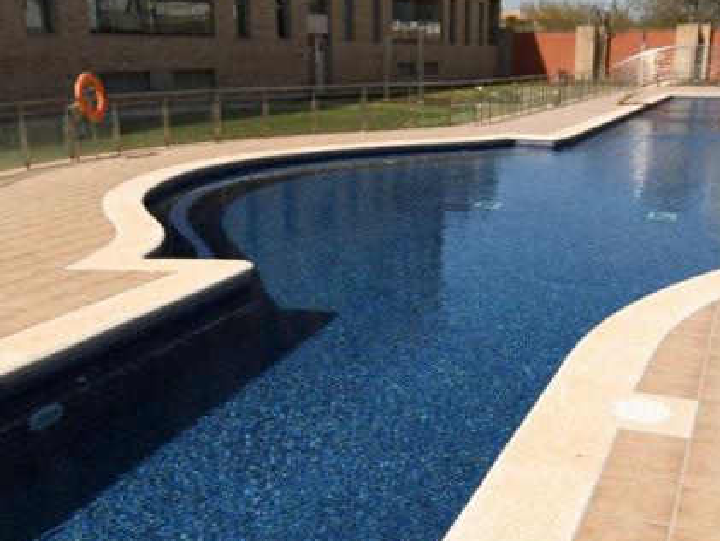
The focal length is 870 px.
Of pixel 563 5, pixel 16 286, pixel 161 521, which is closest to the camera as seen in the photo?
pixel 161 521

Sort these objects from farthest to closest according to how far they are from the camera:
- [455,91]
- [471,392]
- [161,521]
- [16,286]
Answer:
[455,91]
[16,286]
[471,392]
[161,521]

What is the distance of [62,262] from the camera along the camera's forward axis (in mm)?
8986

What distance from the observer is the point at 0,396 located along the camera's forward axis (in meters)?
5.88

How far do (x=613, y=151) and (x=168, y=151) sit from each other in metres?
10.2

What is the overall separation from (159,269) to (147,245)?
1207mm

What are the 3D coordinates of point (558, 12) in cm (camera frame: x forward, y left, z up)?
(7609, -1697, 2166)

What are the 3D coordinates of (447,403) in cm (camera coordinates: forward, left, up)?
(654, -67, -102)

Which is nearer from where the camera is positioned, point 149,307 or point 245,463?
point 245,463

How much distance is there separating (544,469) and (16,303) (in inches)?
197

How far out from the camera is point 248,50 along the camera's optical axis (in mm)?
30738

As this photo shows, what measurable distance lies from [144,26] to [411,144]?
11.1 m

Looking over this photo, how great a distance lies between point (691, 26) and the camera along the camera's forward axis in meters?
47.2

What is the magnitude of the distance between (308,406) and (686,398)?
106 inches

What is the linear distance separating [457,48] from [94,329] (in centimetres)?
4345

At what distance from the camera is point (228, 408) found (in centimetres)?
644

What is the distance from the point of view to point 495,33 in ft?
177

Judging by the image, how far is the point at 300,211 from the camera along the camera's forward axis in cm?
1391

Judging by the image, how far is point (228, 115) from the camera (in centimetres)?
1974

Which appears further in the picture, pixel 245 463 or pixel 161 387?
pixel 161 387

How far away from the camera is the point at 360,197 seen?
1501 centimetres

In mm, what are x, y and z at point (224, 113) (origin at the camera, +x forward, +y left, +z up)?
(19693, 2962, 3382)

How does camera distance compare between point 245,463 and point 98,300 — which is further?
point 98,300
